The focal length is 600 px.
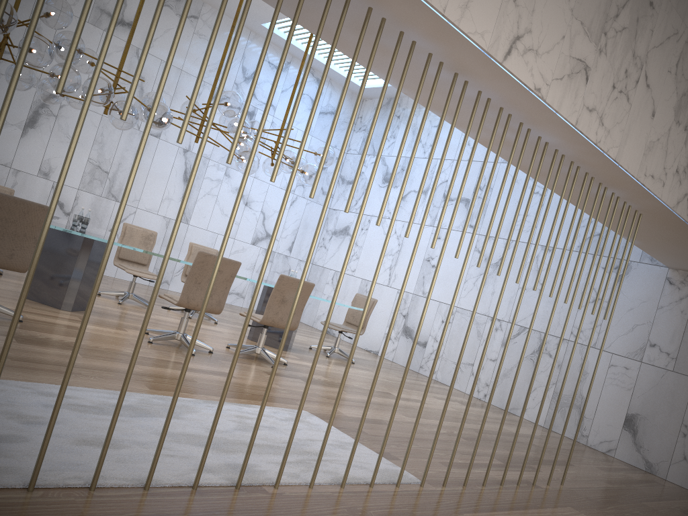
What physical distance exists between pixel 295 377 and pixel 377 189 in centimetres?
631

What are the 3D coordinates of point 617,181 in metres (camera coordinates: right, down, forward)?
(2.14, -0.60, 4.65)

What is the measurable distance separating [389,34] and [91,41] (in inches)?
300

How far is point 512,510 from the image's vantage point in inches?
156

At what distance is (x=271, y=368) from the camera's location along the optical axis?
6334 millimetres

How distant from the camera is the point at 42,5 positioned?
204cm

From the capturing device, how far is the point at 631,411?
7.47 metres

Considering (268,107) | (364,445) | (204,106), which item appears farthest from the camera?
(204,106)

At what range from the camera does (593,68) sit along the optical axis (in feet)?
12.5

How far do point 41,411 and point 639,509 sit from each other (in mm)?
4769

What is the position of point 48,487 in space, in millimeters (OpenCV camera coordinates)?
(-1167, 907, 2356)

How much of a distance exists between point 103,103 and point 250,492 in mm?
4183

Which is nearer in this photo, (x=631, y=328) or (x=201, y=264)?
(x=201, y=264)

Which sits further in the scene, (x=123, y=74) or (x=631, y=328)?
(x=123, y=74)

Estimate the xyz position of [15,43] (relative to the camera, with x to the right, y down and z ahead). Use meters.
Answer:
(-4.76, -3.11, 8.64)

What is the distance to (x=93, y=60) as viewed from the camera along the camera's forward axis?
21.4 ft

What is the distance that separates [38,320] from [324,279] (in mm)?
7546

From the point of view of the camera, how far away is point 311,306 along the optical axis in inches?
491

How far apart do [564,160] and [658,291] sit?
4.00 metres

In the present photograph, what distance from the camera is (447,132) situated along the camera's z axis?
10.9 meters

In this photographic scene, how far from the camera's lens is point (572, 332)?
8.27 metres

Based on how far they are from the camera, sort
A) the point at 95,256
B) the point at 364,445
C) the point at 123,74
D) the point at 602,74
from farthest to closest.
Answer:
the point at 123,74 → the point at 95,256 → the point at 364,445 → the point at 602,74

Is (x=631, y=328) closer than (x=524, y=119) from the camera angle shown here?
No
